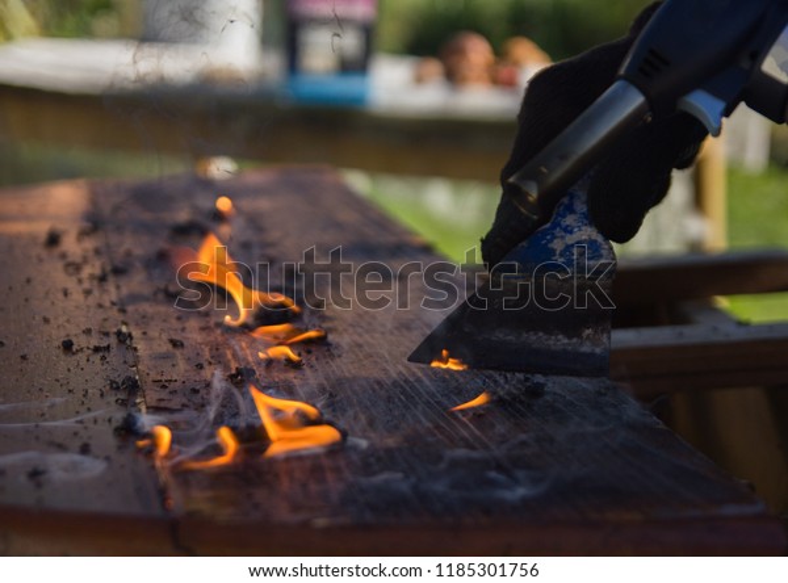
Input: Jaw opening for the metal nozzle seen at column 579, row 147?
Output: 2.0 centimeters.
